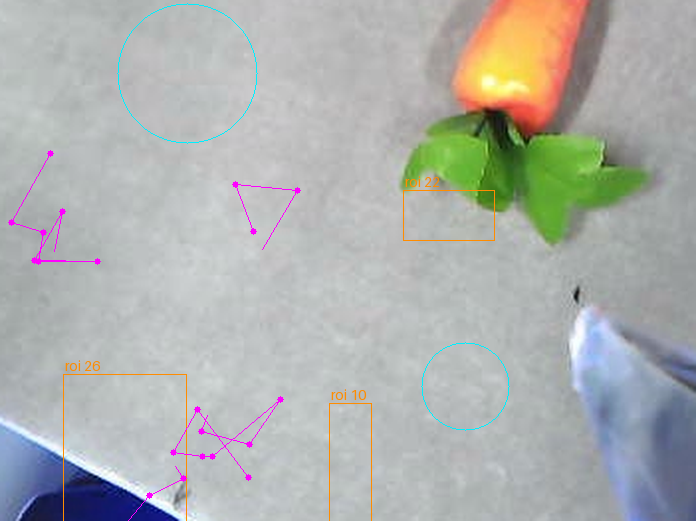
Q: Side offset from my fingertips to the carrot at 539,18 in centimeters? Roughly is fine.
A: 10 centimeters to the right.
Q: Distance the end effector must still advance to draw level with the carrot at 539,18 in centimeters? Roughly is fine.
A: 21 centimeters.
